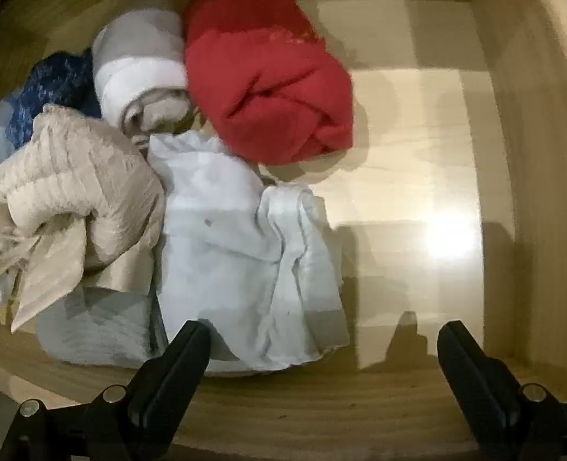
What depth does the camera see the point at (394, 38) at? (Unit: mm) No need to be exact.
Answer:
166 millimetres
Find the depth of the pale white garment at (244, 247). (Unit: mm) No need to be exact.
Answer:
131 millimetres
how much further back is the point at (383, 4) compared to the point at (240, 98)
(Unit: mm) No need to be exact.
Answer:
36 millimetres
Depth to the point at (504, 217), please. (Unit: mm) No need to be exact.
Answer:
145 millimetres
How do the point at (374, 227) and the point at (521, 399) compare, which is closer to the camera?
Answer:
the point at (521, 399)
